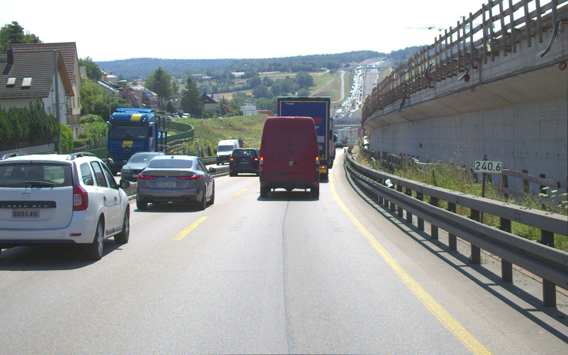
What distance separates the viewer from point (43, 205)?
13.2m

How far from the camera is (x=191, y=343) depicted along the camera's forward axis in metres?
8.22

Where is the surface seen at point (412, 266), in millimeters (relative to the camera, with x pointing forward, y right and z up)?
(14142, 1822, -1289)

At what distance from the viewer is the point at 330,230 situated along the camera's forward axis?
20.1 metres

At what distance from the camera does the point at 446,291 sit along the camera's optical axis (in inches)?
457

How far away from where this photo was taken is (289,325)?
30.3 ft

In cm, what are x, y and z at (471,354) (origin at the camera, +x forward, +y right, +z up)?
(798, 149, -141)

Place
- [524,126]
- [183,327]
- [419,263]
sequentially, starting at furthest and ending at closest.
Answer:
[524,126]
[419,263]
[183,327]

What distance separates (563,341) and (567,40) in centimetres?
1431

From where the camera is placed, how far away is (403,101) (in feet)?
194

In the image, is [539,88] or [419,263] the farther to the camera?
[539,88]

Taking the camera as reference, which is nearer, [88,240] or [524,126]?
[88,240]

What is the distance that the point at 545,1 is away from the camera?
22.4 m

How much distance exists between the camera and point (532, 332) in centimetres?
895

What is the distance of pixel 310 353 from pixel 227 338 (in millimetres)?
997

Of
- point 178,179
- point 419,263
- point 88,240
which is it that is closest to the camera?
point 88,240

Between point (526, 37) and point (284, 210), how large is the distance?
7.60 m

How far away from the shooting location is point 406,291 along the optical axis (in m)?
11.6

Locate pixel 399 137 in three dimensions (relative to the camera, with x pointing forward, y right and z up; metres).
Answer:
(79.67, 9.25, 2.87)

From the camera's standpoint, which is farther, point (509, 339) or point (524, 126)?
point (524, 126)

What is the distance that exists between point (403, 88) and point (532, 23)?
109ft

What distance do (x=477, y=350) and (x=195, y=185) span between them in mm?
17817

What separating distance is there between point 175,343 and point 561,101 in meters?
20.0
